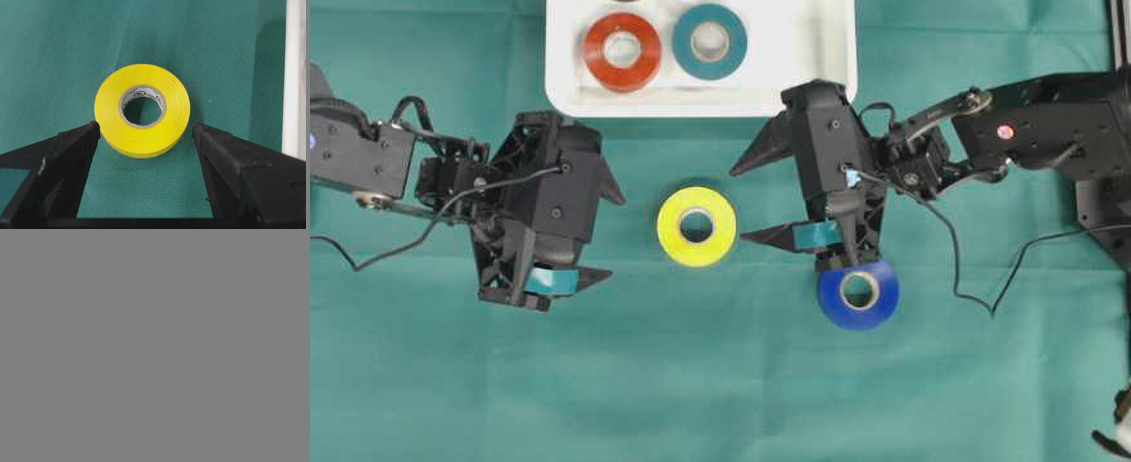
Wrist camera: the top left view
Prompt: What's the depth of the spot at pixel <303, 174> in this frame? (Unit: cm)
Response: 8.5cm.

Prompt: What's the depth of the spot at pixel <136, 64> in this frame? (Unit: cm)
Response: 25.3cm.

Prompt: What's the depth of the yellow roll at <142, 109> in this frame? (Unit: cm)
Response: 26.1cm.

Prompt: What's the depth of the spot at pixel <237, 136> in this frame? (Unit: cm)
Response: 25.4cm.

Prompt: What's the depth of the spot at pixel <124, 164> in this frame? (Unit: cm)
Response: 24.6cm.

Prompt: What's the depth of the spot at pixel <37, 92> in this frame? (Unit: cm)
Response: 26.6cm.

